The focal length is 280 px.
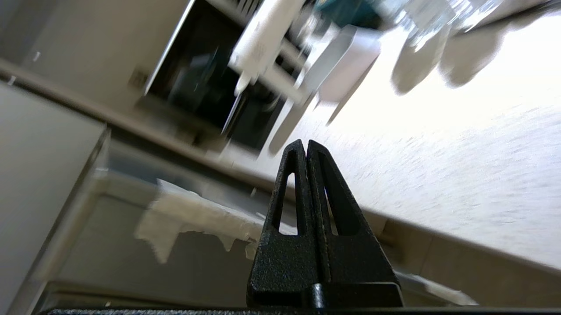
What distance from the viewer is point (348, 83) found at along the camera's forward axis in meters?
0.56

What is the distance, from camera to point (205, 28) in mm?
952

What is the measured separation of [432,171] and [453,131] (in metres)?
0.06

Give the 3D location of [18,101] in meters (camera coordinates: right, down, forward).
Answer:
(-0.510, -0.108, 0.545)

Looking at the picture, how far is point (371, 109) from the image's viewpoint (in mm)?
488

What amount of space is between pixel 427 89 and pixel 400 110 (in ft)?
0.15

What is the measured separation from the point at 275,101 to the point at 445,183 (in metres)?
0.55

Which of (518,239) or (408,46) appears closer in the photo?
(518,239)

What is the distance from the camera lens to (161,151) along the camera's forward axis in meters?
0.80

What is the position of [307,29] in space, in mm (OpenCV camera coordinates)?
(60, -297, 654)

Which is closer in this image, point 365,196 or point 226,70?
point 365,196

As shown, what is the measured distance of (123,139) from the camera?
736 mm

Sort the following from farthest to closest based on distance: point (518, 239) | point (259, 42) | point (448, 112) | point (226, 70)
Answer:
point (226, 70) > point (259, 42) > point (448, 112) > point (518, 239)

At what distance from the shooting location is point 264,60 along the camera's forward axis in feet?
2.01

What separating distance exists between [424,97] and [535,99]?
13.1cm

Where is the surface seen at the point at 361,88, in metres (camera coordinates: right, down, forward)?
(0.151, -0.130, 0.535)

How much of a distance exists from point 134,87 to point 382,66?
47.41 inches

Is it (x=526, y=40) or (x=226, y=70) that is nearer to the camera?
(x=526, y=40)

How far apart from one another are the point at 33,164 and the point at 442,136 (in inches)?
28.23

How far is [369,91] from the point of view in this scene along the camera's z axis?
0.51 meters

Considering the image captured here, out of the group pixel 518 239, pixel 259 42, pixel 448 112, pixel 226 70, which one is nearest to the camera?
pixel 518 239

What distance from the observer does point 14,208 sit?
0.54m

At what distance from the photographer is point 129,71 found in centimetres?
131.0
